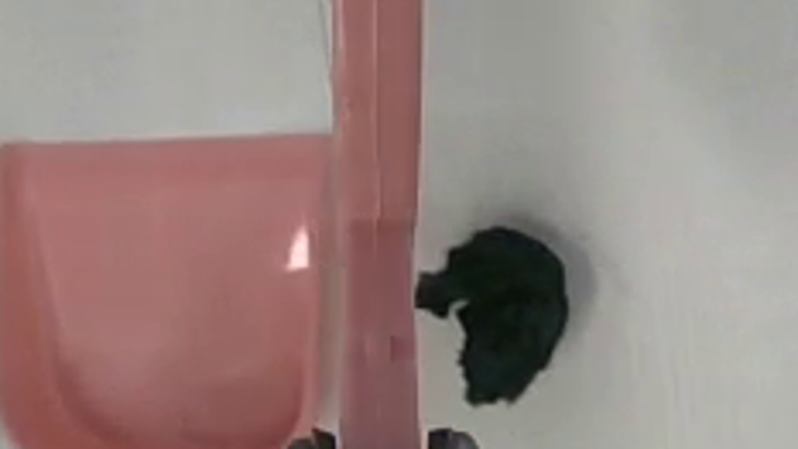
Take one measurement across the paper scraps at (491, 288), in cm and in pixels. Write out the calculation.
Actual span ≈ 4.9 cm
Opposite edges: (465, 240), (538, 372)
Span in the image = √((538 − 465)² + (372 − 240)²) = 151 px
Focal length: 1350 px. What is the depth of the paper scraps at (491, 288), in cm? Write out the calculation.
Depth = focal length × actual span ÷ span in the image = 1350 × 4.9 ÷ 151 = 43.8 cm
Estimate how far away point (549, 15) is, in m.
0.445
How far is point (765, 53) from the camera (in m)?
0.422
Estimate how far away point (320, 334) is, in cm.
48.9
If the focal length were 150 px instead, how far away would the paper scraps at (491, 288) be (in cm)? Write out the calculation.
Depth = focal length × actual span ÷ span in the image = 150 × 4.9 ÷ 151 = 4.9 cm
